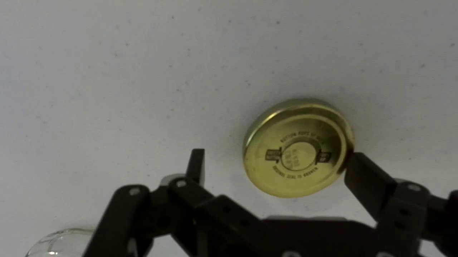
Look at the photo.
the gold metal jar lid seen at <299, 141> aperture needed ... 6.6 cm
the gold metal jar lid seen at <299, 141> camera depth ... 15.6 cm
